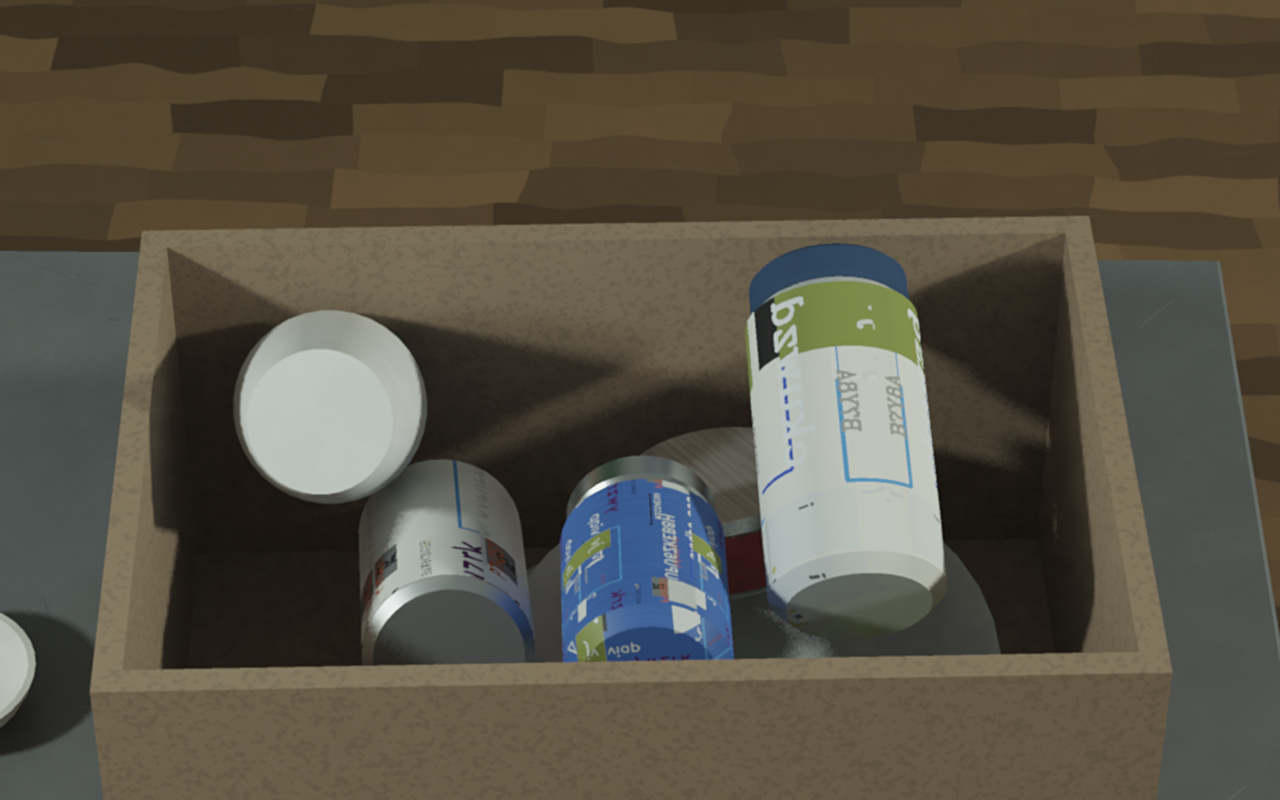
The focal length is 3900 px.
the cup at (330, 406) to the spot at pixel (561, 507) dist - 0.21 m.
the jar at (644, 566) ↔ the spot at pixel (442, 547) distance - 0.10 m.
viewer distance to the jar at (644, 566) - 1.43 m.
